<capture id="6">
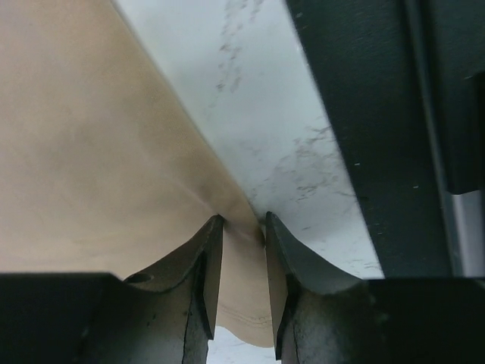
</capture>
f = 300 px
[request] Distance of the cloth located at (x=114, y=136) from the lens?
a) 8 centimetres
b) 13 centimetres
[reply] b
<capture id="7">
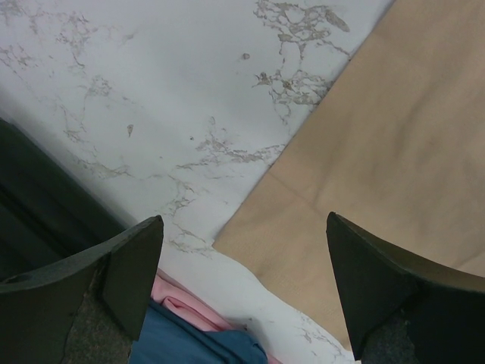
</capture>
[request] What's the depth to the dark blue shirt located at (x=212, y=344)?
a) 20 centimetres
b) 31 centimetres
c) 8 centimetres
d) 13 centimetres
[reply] b
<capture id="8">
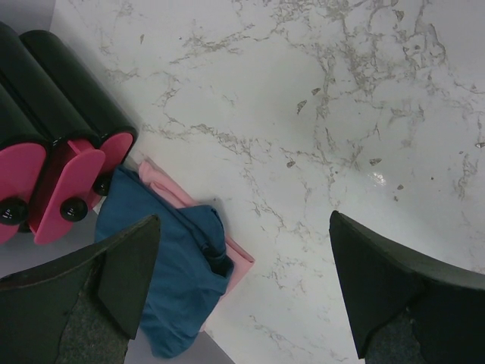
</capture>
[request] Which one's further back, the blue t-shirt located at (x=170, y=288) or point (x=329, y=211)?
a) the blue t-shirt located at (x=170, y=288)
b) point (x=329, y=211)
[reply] a
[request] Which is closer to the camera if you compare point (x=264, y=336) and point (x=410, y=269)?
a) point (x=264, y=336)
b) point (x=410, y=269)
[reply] b
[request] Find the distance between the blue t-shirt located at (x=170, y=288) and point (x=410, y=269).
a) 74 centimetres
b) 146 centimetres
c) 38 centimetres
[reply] c
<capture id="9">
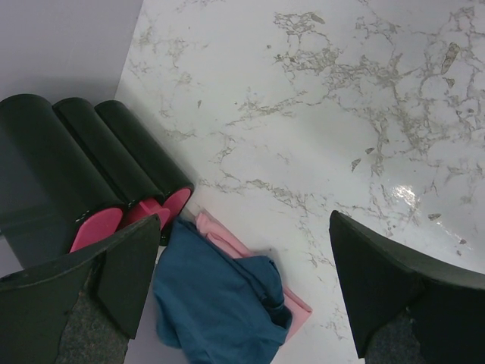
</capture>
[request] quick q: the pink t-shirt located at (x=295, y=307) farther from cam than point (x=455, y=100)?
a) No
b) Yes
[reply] b
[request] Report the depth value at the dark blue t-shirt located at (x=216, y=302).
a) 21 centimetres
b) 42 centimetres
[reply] b
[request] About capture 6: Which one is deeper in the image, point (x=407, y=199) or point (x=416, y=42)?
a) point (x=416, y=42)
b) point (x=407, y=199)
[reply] b
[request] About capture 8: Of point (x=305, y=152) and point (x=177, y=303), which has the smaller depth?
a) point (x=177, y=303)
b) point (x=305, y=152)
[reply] b
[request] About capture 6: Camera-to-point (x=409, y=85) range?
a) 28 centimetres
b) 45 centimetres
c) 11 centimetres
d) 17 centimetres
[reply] c
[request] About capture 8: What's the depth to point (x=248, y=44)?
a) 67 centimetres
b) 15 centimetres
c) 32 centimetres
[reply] c
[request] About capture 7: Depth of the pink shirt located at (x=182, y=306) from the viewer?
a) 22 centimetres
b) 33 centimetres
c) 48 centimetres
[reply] b
